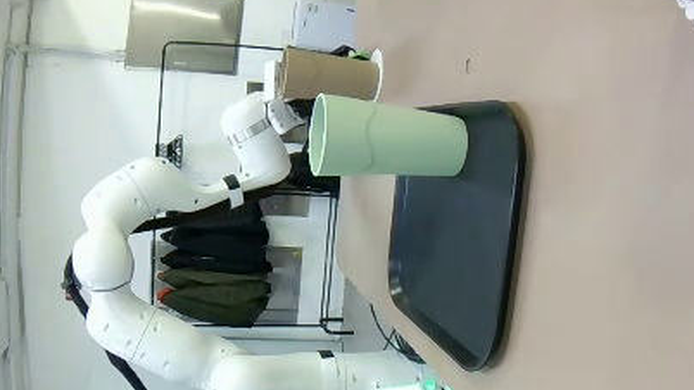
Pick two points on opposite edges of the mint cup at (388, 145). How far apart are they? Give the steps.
Actual size ≈ 7.0 cm
Opposite edges: (388, 106), (388, 173)
Size in the image = 173 - 106 = 67 px
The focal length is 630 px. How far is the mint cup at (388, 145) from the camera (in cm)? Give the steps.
Depth = focal length × actual size / size in the image = 630 × 7.0 / 67 = 65.8 cm
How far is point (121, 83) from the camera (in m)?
3.725
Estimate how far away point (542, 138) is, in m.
0.496
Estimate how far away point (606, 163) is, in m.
0.412
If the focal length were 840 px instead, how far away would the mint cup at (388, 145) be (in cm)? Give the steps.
Depth = focal length × actual size / size in the image = 840 × 7.0 / 67 = 87.8 cm
